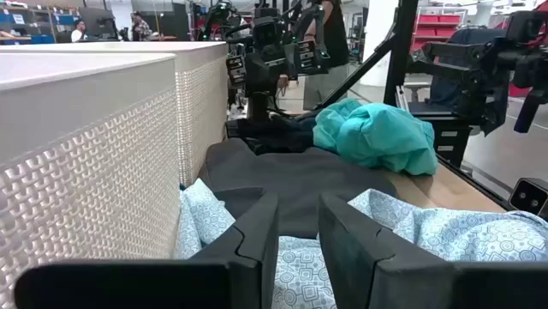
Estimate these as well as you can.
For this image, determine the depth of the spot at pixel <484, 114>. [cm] approx. 80.8 centimeters
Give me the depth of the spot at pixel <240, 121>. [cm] approx. 74.7 centimeters
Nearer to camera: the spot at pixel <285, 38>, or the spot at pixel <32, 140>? the spot at pixel <32, 140>
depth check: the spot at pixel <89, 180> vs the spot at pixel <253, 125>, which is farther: the spot at pixel <253, 125>
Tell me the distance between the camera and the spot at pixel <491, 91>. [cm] approx. 76.1 centimeters
